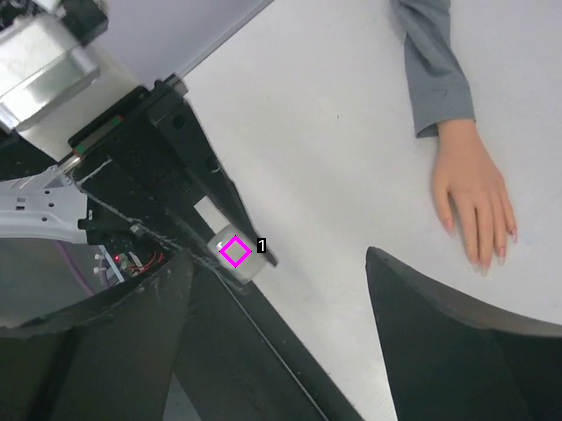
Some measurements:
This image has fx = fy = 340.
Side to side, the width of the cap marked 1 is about 22 mm.
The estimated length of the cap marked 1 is 35 mm.
